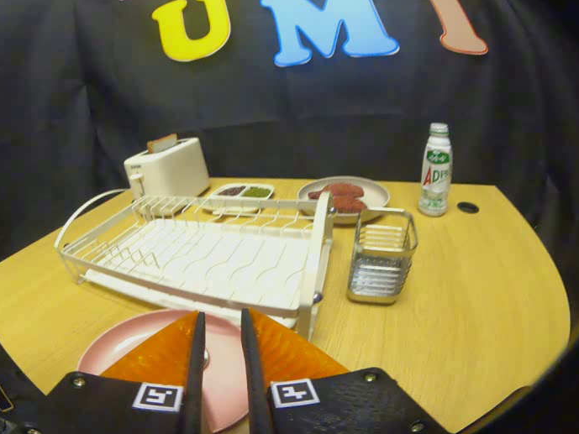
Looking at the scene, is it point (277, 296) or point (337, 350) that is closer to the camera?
point (337, 350)

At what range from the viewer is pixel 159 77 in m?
0.757

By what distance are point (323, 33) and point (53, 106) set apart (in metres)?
0.971

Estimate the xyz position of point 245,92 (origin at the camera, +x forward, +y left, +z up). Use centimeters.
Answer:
(72.9, 11.1, 42.0)

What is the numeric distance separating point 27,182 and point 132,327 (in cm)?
87.0

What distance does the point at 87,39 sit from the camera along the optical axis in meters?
0.641

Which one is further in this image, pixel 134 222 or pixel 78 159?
pixel 78 159

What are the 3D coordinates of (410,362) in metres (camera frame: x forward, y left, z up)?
(0.216, -0.130, -0.160)

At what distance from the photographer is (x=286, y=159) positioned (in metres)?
0.799

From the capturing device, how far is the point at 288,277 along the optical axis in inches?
14.30

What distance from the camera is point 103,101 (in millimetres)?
815

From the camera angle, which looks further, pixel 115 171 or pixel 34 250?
pixel 115 171

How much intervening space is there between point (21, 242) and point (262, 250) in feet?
3.010

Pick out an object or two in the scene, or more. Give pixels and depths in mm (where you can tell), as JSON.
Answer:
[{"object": "pink plate", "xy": [120, 348], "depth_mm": 228}, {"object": "wooden table", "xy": [473, 311]}, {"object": "bottle", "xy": [436, 170], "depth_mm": 461}, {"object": "dish rack", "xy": [197, 256], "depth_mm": 420}, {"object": "wire basket", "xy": [382, 256]}, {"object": "toaster", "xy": [167, 168], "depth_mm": 586}]

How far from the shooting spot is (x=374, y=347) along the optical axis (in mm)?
246

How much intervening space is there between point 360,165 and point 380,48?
378 mm

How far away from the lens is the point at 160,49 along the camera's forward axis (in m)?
0.702

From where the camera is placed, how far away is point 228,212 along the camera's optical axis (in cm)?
59.0
